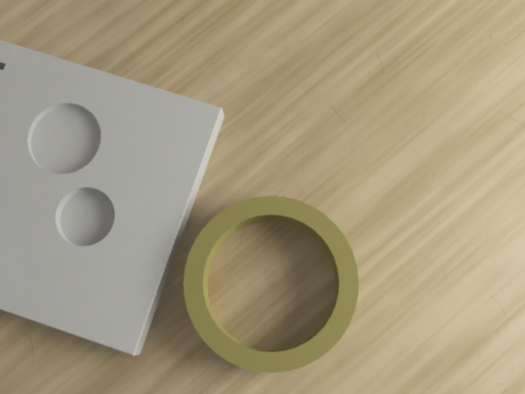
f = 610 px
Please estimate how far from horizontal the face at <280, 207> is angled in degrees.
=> 0°
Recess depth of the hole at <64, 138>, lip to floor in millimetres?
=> 5 millimetres
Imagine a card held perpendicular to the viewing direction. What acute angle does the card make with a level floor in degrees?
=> 11°
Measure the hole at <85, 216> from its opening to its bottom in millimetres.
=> 8 millimetres
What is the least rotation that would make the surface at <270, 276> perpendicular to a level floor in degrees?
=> 90°
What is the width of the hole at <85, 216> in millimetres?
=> 35 millimetres
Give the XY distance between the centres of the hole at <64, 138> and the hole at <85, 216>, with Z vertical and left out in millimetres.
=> 50 millimetres
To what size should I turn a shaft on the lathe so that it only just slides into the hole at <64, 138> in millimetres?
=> 45 millimetres
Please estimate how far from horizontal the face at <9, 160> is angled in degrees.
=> 0°
